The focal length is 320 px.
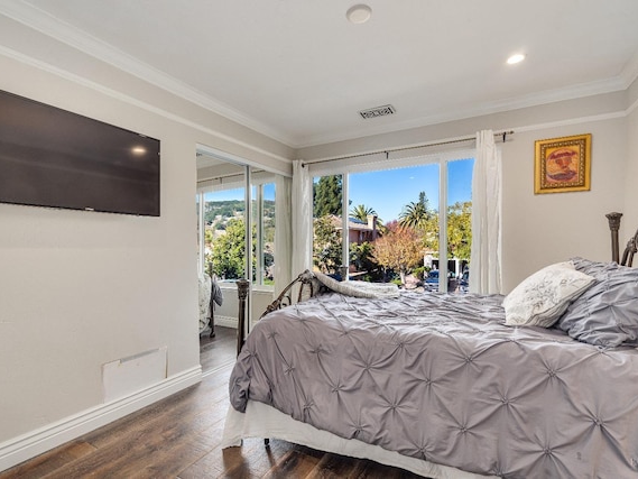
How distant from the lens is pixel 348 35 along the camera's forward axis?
7.03 feet

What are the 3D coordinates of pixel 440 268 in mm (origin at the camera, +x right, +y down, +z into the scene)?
(1354, 326, 3620)

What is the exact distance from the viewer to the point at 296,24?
2.02 metres

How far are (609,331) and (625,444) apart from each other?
1.34 ft

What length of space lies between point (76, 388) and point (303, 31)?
9.11ft

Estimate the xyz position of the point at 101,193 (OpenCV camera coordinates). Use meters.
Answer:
(-1.47, -0.31, 2.12)

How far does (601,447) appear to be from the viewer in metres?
1.18

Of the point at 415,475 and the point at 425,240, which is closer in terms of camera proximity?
the point at 415,475

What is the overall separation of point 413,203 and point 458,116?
40.4 inches

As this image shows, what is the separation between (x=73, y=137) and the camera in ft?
6.44

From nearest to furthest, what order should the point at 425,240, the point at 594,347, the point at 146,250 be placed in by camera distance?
the point at 594,347, the point at 146,250, the point at 425,240

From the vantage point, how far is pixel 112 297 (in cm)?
226

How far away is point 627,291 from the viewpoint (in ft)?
4.53

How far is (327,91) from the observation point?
2958 mm

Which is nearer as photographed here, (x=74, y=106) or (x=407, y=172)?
(x=74, y=106)

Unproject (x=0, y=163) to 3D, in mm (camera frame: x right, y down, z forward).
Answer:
(-1694, -406, 1653)

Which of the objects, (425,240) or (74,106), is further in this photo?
(425,240)

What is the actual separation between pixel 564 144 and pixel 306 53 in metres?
2.49

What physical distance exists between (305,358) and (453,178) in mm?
2765

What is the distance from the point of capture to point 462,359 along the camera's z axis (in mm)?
1420

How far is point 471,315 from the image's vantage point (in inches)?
77.2

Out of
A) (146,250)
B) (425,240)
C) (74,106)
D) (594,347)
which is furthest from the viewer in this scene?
(425,240)

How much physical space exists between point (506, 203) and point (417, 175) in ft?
3.24
